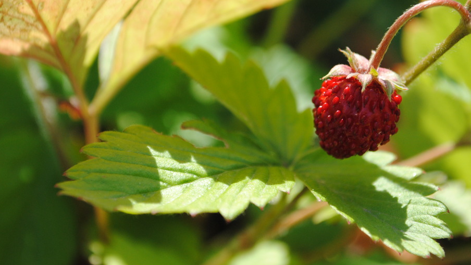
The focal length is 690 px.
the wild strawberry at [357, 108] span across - 1.2 cm
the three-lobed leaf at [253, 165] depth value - 10.0 cm
